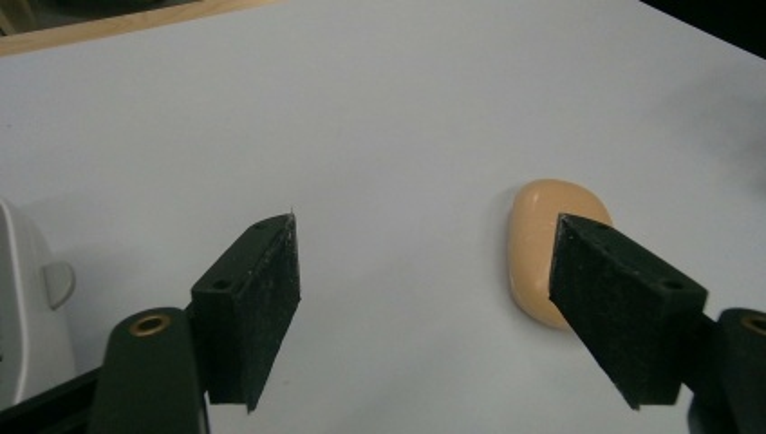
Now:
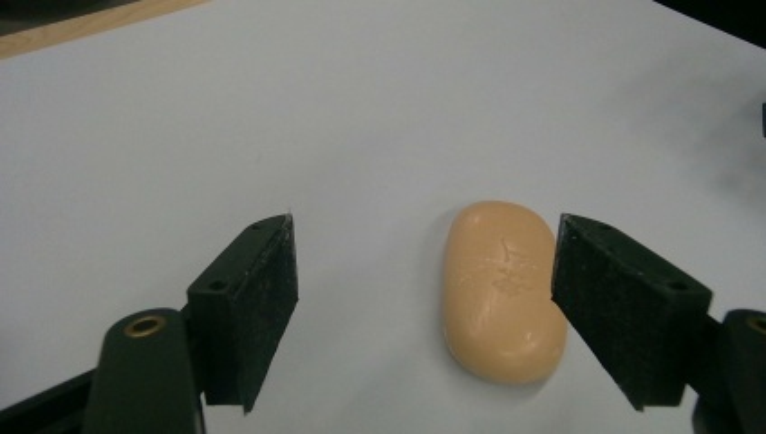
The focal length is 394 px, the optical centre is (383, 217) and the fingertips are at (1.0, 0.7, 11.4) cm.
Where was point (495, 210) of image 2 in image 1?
[554, 187]
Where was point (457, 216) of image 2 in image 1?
[520, 191]
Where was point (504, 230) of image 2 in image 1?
[563, 202]
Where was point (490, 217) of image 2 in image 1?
[549, 193]
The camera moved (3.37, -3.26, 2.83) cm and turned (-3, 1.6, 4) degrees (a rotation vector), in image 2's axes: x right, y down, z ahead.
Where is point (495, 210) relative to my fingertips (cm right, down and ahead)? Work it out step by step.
Same point in image 1: (554, 187)
Lens distortion: small
Without the rotation = (554, 187) rotated by (3, -1.6, -4) degrees = (539, 155)
Parallax in y = 155 - 210 = -55 px
Pixels from centre = 155 - 217 = -62 px
Depth = (focal length * move down - pixels from centre * move ahead) / parallax = (394 * (-3.26) - (-62) * 2.83) / (-55) = (-1284.44 - (-175.46)) / (-55) = -1108.98 / (-55) = 20.2 cm
Right of the camera = (x - centre x) * depth / focal length = (495 - 383) * 20.2 / 394 = 5.7 cm
Down from the camera = (y - centre y) * depth / focal length = (210 - 217) * 20.2 / 394 = -0.4 cm
Offset = (right, down, depth) - fingertips = (5.7, -0.4, 20.2) - (1.0, 0.7, 11.4) = (4.7, -1.1, 8.8) cm
Between the fingers? no
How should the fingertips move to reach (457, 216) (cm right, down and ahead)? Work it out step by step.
Same point in image 1: (520, 191)
Lens distortion: small
Without the rotation = (520, 191) rotated by (3, -1.6, -4) degrees = (506, 161)
Parallax in y = 161 - 216 = -55 px
Pixels from centre = 161 - 217 = -56 px
Depth = (focal length * move down - pixels from centre * move ahead) / parallax = (394 * (-3.26) - (-56) * 2.83) / (-55) = (-1284.44 - (-158.48)) / (-55) = -1125.96 / (-55) = 20.5 cm
Right of the camera = (x - centre x) * depth / focal length = (457 - 383) * 20.5 / 394 = 3.9 cm
Down from the camera = (y - centre y) * depth / focal length = (216 - 217) * 20.5 / 394 = -0.1 cm
Offset = (right, down, depth) - fingertips = (3.9, -0.1, 20.5) - (1.0, 0.7, 11.4) = (2.9, -0.8, 9.1) cm
Between the fingers? no
